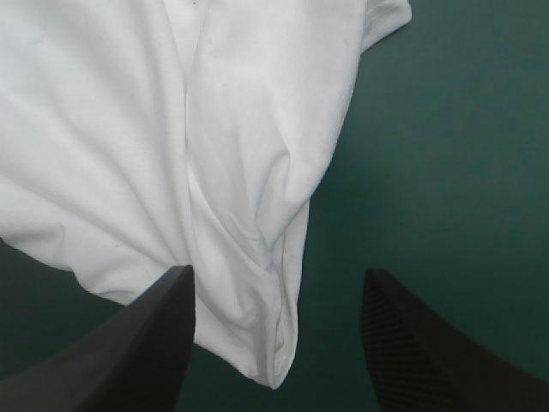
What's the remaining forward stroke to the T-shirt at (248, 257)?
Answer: 83 mm
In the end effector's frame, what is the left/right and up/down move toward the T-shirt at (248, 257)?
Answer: left 14 mm; down 36 mm
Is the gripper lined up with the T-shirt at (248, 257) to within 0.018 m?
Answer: no
